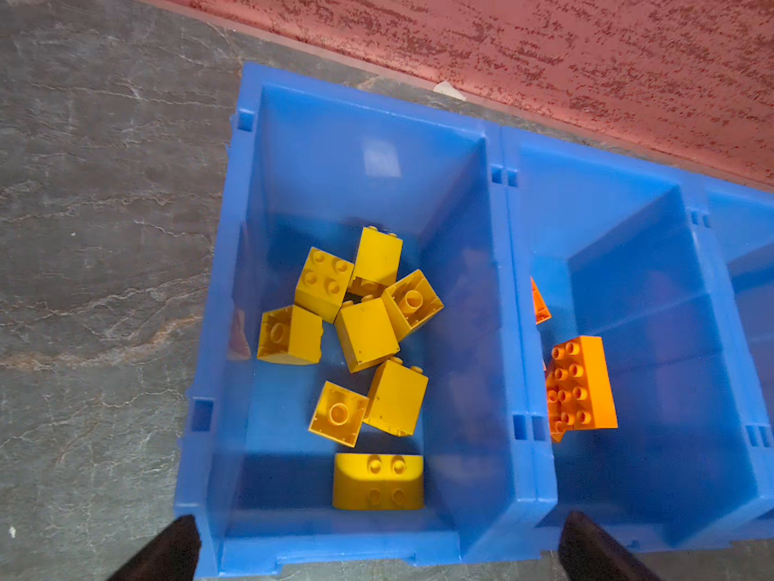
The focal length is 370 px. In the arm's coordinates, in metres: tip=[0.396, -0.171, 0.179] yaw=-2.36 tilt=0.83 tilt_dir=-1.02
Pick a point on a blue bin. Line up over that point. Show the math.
Blue bin: pixel (370, 110)
Spot straight below the gripper: (314, 490)
Gap right in the picture ≈ 0.011 m
Gap up in the picture ≈ 0.193 m
Picture right, in the arm's axes = (cos(yaw), sin(yaw)) = (cos(-2.36), sin(-2.36)) = (-0.710, -0.704)
Picture up, in the arm's axes = (-sin(yaw), cos(yaw)) = (0.704, -0.710)
Move = gap right * picture right + gap up * picture up = 0.011 * (-0.710, -0.704) + 0.193 * (0.704, -0.710) = (0.128, -0.145) m
New position = tip + move = (0.396, -0.171) + (0.128, -0.145) = (0.524, -0.316) m
Length of the move = sqrt(0.128^2 + (-0.145)^2) = 0.193 m
Already lined up (within 0.02 m)? 0.193 >= 0.02, so no
